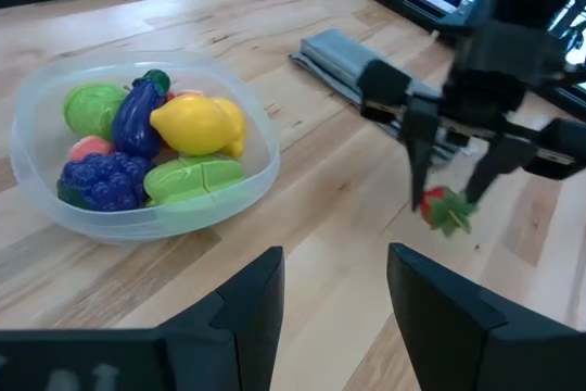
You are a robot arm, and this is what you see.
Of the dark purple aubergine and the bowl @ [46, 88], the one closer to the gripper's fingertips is the dark purple aubergine.
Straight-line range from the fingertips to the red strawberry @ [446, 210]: 19.2 centimetres.
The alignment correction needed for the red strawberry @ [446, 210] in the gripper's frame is 10.1 centimetres to the right and 4.5 centimetres down.
